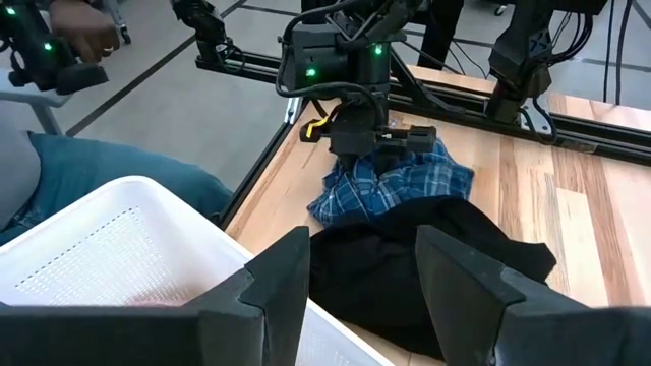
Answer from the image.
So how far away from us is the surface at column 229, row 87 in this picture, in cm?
roughly 222.0cm
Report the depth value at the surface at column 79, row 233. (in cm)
roughly 22.2cm
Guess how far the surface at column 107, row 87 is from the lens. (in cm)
roughly 219.2cm
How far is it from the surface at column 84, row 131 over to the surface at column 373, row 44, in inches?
roughly 84.7in
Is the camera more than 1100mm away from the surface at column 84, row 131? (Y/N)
Y
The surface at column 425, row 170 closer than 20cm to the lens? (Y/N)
N
